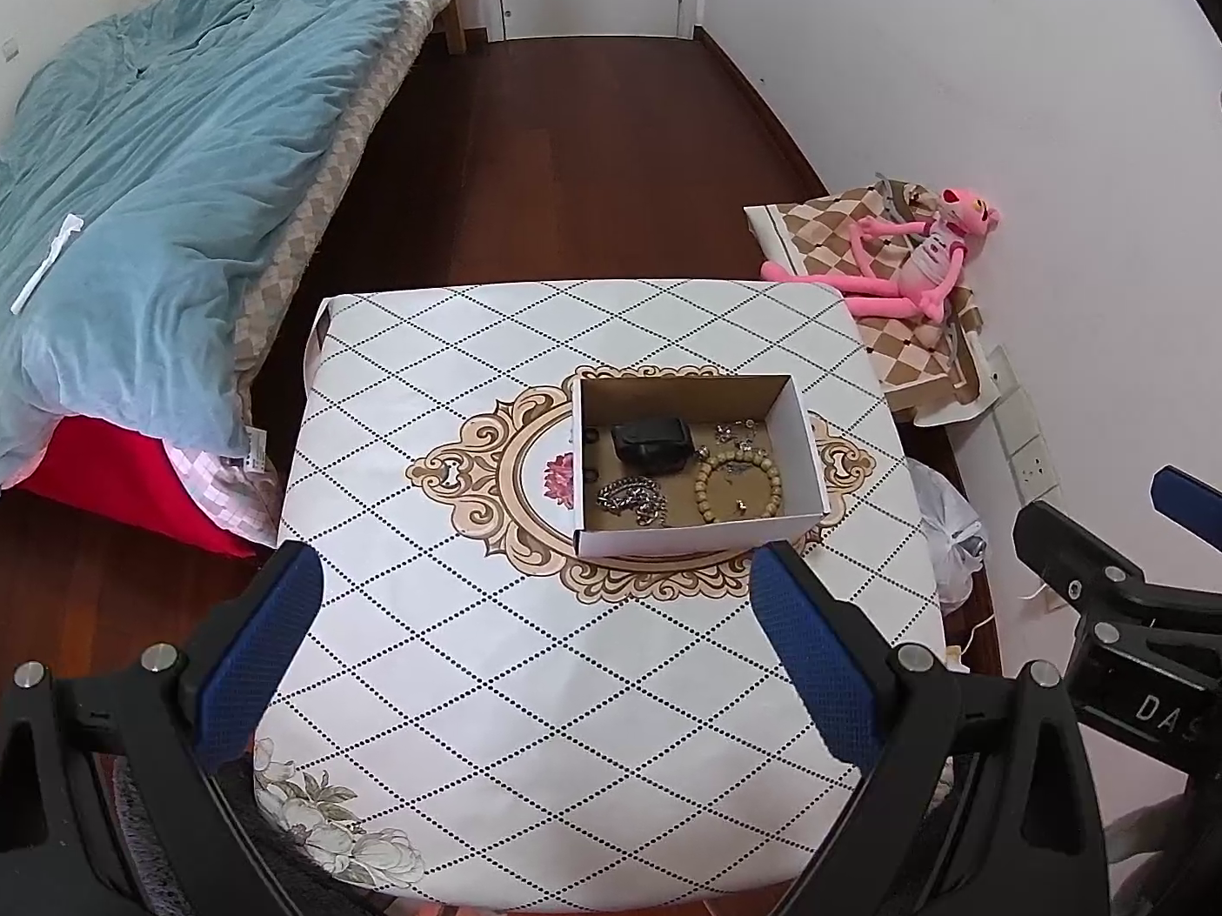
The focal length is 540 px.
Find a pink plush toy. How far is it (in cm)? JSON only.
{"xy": [937, 259], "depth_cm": 70.0}
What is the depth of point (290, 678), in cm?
35.1
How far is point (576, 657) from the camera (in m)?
0.36
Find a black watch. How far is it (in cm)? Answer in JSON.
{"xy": [646, 445], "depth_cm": 39.5}
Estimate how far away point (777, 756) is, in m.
0.30
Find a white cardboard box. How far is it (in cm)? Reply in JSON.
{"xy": [694, 537], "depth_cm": 35.6}
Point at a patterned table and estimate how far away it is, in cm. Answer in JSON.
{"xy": [529, 713], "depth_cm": 33.7}
